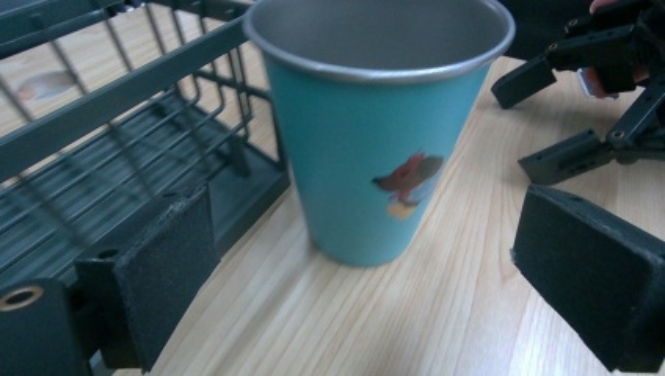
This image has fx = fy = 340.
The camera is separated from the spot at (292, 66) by 8.8 cm.
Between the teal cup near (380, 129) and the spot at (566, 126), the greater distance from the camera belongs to the spot at (566, 126).
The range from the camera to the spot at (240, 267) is 17.4 cm.
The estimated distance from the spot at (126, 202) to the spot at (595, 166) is 25.7 cm.
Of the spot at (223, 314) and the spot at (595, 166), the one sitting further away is the spot at (595, 166).
